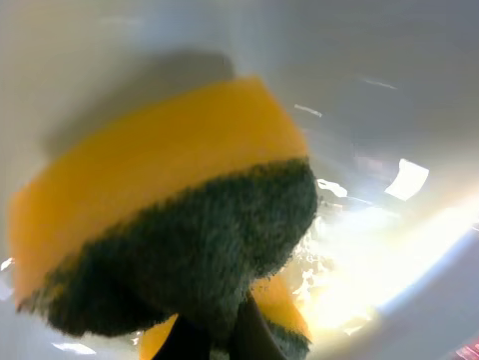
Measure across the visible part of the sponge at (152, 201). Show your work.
Real size ~ 4.7 cm
Edge pixels: (123, 117), (195, 323)
Size in the image = sqrt((195 - 123)**2 + (323 - 117)**2) = 218 px
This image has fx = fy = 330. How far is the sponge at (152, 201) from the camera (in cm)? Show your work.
Depth = focal length * real size / size in the image = 330 * 4.7 / 218 = 7.1 cm
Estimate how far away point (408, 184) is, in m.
0.104
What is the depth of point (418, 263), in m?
0.125
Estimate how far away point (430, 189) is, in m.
0.107
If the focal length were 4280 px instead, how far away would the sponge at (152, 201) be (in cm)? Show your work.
Depth = focal length * real size / size in the image = 4280 * 4.7 / 218 = 92.3 cm
